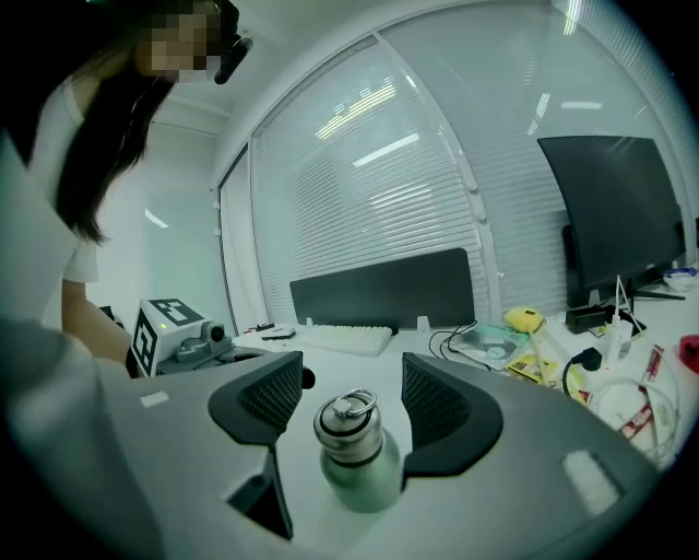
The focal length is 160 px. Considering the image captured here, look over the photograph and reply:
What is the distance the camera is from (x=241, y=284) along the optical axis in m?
1.628

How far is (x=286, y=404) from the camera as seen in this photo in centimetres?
7.0

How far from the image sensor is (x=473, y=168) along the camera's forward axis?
15.27 inches

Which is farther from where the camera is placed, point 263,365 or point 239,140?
point 239,140

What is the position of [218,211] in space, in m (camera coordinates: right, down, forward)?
(-1.548, -0.737, 1.565)

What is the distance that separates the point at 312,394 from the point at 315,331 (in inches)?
13.83

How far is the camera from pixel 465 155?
38.6cm

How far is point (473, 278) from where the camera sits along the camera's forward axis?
0.432 meters

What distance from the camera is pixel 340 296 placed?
0.661 m

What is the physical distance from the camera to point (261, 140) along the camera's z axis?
3.338 ft

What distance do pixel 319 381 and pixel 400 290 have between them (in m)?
0.359

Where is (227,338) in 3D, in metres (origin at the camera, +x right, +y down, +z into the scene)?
(-0.148, 0.077, 0.164)

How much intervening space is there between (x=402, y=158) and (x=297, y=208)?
562mm

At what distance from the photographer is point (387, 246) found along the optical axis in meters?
0.580

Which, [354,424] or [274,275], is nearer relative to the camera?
[354,424]

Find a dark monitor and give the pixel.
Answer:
(612, 209)

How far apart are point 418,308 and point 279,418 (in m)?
0.505

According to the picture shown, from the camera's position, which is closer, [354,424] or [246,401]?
[246,401]

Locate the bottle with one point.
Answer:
(357, 458)
